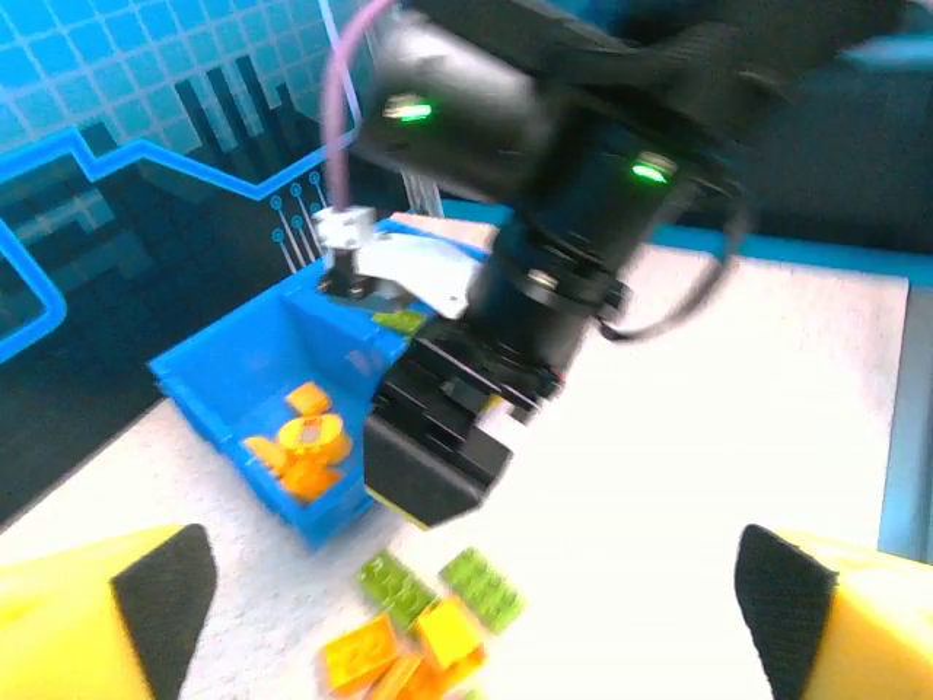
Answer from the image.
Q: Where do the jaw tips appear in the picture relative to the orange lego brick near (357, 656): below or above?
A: In the picture, the jaw tips are above the orange lego brick near (357, 656).
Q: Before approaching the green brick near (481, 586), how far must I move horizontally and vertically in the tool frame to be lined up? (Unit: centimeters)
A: Shift 0.6cm to the right and 27.3cm down.
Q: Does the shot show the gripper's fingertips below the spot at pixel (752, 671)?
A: No.
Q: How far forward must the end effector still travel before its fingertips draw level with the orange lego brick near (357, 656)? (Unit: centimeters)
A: Around 17.6cm to go.
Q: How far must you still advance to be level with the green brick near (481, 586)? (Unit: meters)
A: Looks like 0.225m.
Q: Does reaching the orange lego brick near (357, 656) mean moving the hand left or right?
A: Left, as far as I can tell.
